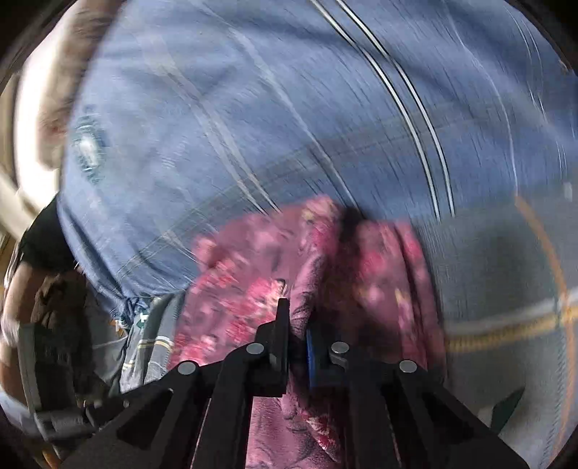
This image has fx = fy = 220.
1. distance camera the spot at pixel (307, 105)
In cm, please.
14.7
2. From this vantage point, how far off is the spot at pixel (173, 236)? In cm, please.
29.7
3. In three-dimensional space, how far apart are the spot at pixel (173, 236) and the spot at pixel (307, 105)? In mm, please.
258
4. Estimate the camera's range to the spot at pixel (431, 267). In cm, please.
14.6
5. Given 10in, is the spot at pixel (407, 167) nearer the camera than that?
Yes.
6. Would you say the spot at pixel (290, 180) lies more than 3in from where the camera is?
Yes.
